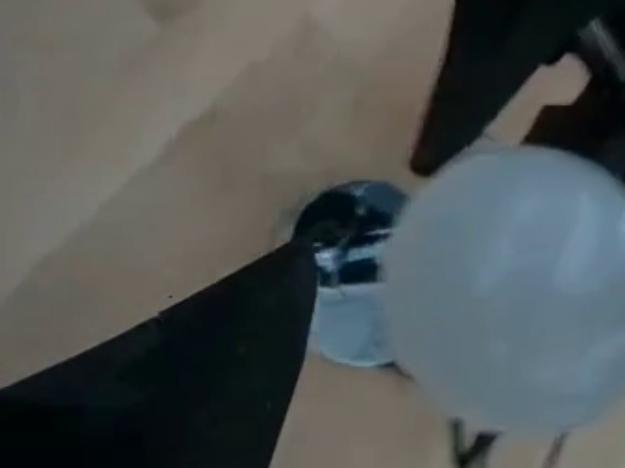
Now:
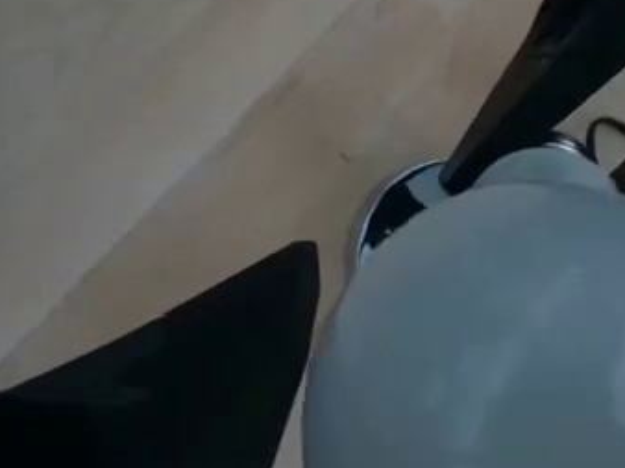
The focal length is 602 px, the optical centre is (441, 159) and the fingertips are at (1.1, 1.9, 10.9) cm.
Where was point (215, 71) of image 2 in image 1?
[148, 100]
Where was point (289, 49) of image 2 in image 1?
[216, 82]
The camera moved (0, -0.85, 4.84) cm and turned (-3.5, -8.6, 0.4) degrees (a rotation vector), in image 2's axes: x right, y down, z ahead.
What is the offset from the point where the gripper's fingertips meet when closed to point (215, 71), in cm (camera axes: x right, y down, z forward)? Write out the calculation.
In image 1: (148, 100)
Lens distortion: small
Corrected for the turn = (148, 100) rotated by (3.5, 8.6, -0.4) degrees = (251, 69)
Parallax in x = 251 - 215 = 36 px
Pixels from centre = 251 - 441 = -190 px
Depth = (focal length * move right - pixels from centre * move ahead) / parallax = (602 * 0 - (-190) * 4.84) / 36 = (0 - (-919.6)) / 36 = 919.6 / 36 = 25.5 cm
Right of the camera = (x - centre x) * depth / focal length = (215 - 441) * 25.5 / 602 = -9.6 cm
Down from the camera = (y - centre y) * depth / focal length = (71 - 159) * 25.5 / 602 = -3.7 cm
Offset = (right, down, depth) - fingertips = (-9.6, -3.7, 25.5) - (1.1, 1.9, 10.9) = (-10.7, -5.6, 14.6) cm
Between the fingers? no
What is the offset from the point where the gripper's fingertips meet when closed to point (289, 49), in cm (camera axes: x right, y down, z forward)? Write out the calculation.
In image 1: (216, 82)
Lens distortion: small
Corrected for the turn = (216, 82) rotated by (3.5, 8.6, -0.4) degrees = (312, 50)
Parallax in x = 312 - 289 = 23 px
Pixels from centre = 312 - 441 = -129 px
Depth = (focal length * move right - pixels from centre * move ahead) / parallax = (602 * 0 - (-129) * 4.84) / 23 = (0 - (-624.36)) / 23 = 624.36 / 23 = 27.1 cm
Right of the camera = (x - centre x) * depth / focal length = (289 - 441) * 27.1 / 602 = -6.8 cm
Down from the camera = (y - centre y) * depth / focal length = (49 - 159) * 27.1 / 602 = -5.0 cm
Offset = (right, down, depth) - fingertips = (-6.8, -5.0, 27.1) - (1.1, 1.9, 10.9) = (-7.9, -6.9, 16.2) cm
Between the fingers? no
